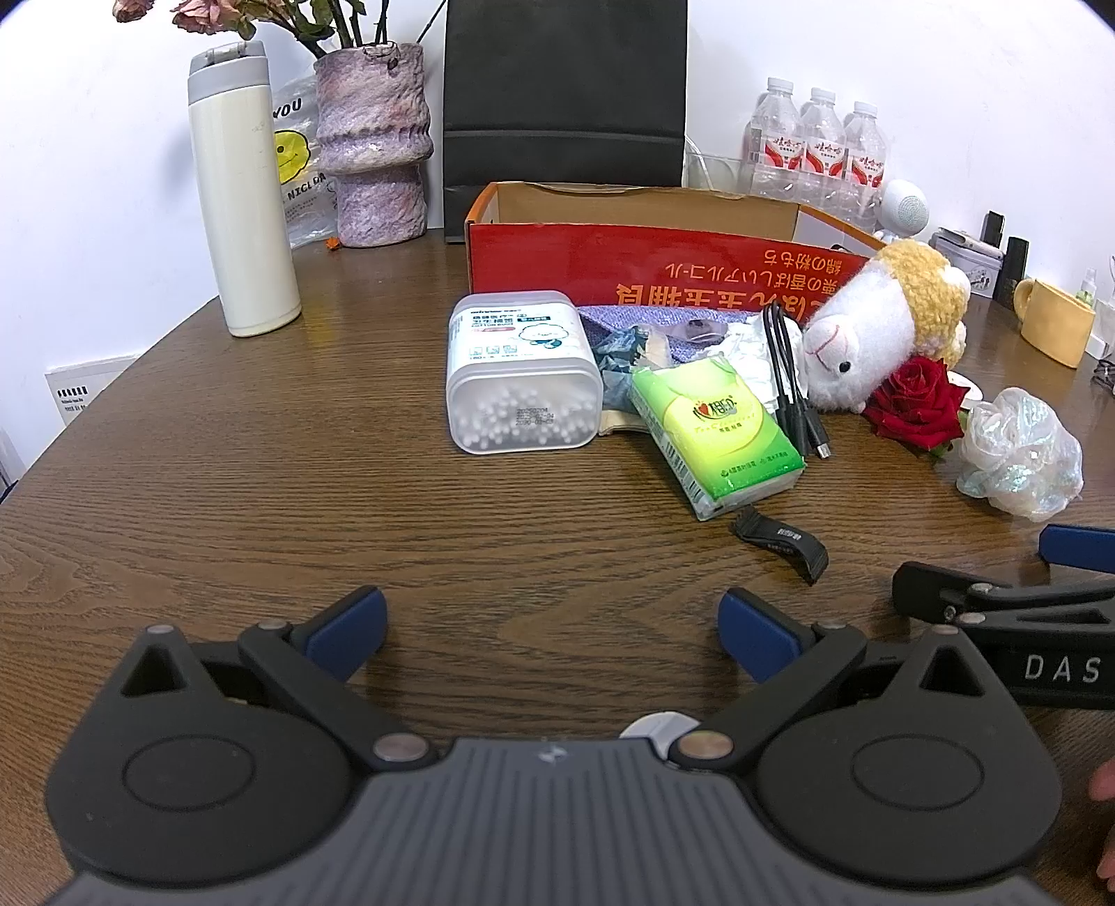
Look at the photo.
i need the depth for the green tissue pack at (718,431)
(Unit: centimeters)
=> 19.0 centimeters
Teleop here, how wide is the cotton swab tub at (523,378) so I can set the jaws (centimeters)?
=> 6.0 centimeters
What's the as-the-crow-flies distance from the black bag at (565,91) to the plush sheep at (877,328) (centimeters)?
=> 40.6 centimeters
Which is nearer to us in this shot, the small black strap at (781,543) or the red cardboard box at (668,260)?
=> the small black strap
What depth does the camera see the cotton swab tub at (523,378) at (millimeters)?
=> 203 millimeters
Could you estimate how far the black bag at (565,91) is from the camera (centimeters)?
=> 42.8 centimeters
